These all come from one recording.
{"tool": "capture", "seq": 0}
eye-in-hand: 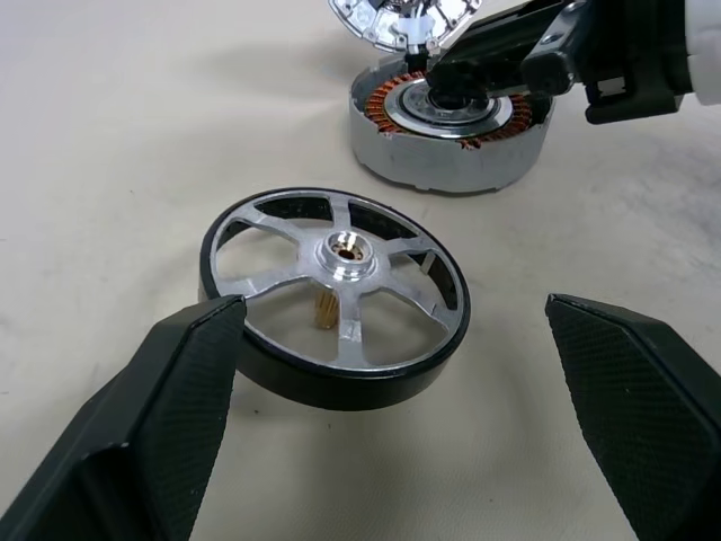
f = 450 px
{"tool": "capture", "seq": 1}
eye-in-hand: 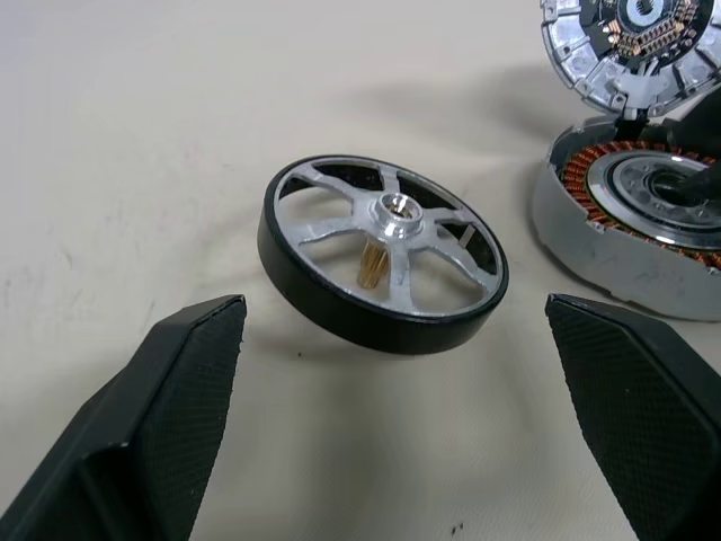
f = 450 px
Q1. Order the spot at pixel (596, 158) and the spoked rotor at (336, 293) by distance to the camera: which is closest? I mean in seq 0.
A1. Depth-wise, of the spot at pixel (596, 158) and the spoked rotor at (336, 293), the nearer is the spoked rotor at (336, 293).

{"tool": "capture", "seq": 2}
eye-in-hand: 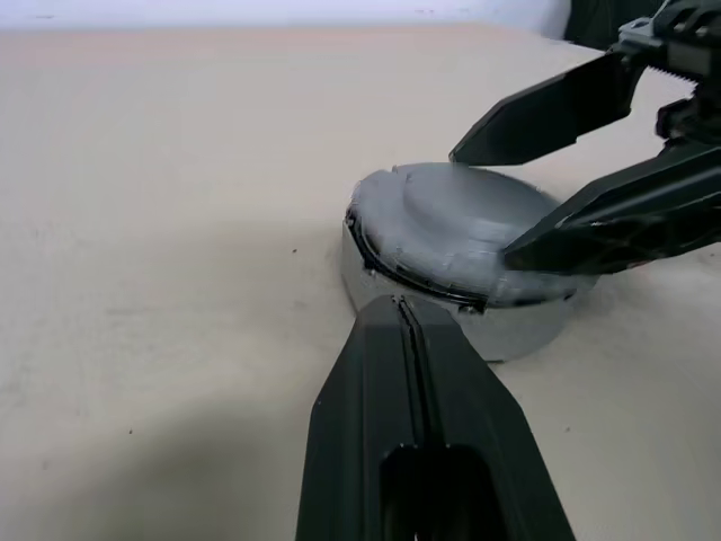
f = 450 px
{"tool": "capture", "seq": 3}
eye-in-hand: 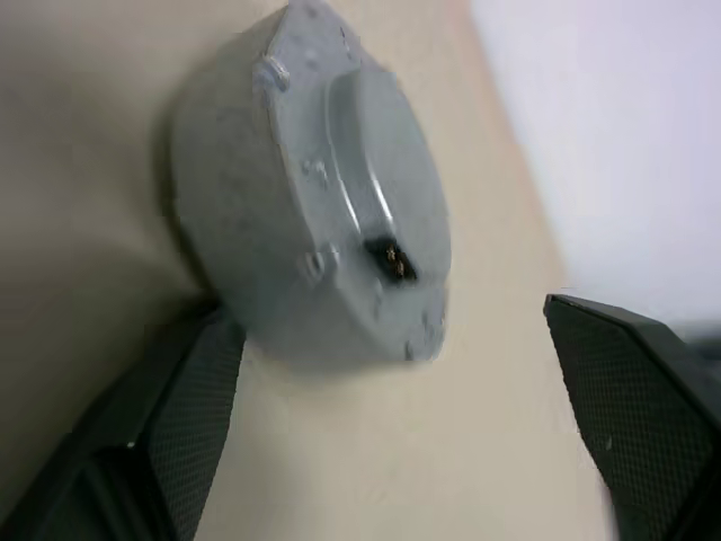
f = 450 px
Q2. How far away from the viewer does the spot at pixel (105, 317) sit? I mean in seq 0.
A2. The spot at pixel (105, 317) is at a depth of 13.5 cm.

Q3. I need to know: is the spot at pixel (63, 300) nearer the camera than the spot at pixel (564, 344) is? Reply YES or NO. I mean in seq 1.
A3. NO

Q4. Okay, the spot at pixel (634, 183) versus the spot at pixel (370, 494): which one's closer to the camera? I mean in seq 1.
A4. In the comparison between the spot at pixel (634, 183) and the spot at pixel (370, 494), the closer to the camera is the spot at pixel (370, 494).

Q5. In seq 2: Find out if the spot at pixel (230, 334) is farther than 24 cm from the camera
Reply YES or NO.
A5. NO

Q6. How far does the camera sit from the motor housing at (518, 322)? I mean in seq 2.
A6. The estimated depth of the motor housing at (518, 322) from the camera is 13.9 cm.

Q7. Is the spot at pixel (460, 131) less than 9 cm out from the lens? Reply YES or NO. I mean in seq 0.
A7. NO

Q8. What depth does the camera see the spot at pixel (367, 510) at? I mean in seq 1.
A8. The distance between the lens and the spot at pixel (367, 510) is 10.3 cm.

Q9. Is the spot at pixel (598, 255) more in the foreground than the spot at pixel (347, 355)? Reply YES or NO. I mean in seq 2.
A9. NO

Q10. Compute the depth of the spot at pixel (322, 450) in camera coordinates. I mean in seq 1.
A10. The scene depth at the spot at pixel (322, 450) is 11.0 cm.

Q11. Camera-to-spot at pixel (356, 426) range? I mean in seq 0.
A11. The spot at pixel (356, 426) has a depth from the camera of 11.8 cm.

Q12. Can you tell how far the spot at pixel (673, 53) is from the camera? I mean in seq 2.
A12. The picture puts the spot at pixel (673, 53) at a depth of 13.8 cm.

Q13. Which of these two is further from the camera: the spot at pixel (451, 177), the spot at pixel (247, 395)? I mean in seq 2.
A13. Given the spot at pixel (451, 177) and the spot at pixel (247, 395), the farther one from the lens is the spot at pixel (451, 177).

